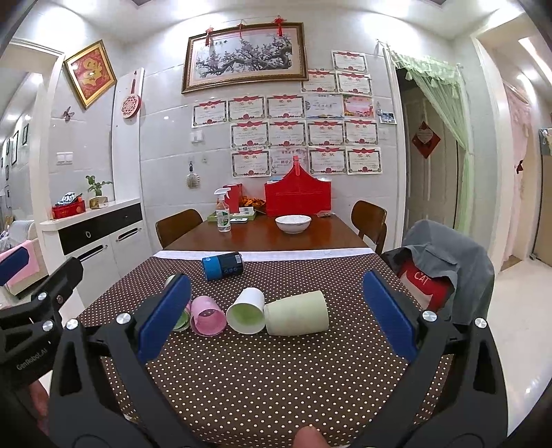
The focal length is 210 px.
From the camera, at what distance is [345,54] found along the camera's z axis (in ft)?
4.158

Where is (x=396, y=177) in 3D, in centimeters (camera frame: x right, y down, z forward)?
(92.6, -27.8, 145.7)

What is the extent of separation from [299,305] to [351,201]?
1299mm

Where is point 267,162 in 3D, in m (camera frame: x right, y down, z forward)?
(-0.068, -0.358, 1.479)

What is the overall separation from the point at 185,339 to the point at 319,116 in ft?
4.922

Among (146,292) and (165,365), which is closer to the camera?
(165,365)

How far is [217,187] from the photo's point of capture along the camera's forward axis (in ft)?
5.018

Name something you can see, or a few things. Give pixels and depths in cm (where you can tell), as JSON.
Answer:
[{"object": "spray bottle", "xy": [222, 215], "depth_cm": 103.2}, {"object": "brown dotted cloth", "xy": [276, 379], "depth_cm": 24.6}, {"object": "red box", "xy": [297, 198], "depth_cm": 132.1}, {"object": "grey jacket", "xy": [448, 255], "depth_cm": 54.7}, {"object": "white bowl", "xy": [293, 223]}, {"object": "pale green cup", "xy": [296, 316], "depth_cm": 32.7}]

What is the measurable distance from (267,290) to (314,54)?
5.397 feet

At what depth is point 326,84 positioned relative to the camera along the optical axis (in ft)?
4.390

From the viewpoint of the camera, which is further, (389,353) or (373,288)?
(389,353)

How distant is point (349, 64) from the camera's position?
1287mm

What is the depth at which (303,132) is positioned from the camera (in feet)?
4.674

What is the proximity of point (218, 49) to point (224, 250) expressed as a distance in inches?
61.59

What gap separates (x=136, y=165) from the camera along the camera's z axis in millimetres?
1499

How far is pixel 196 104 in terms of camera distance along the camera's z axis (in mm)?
1403

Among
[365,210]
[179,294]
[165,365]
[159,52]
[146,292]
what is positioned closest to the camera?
[179,294]

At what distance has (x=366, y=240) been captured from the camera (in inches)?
45.93
